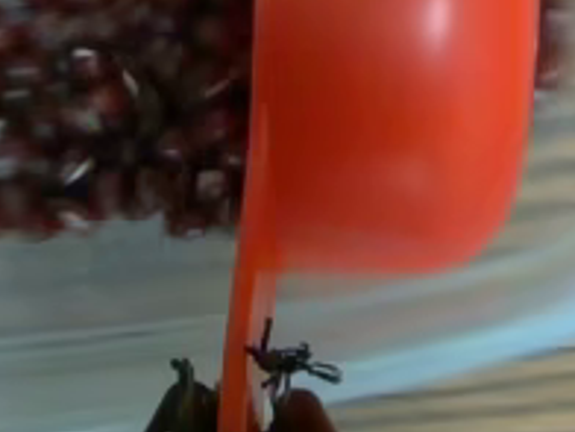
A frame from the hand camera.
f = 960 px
range pixel [491, 265] to pixel [456, 383] (cm): 2.5
depth at pixel [312, 412] (cm): 8.7
farther object (pixel [159, 257] | pixel [332, 66]): pixel [159, 257]
measured distance pixel [374, 198] to pixel [332, 66] (cm): 1.5
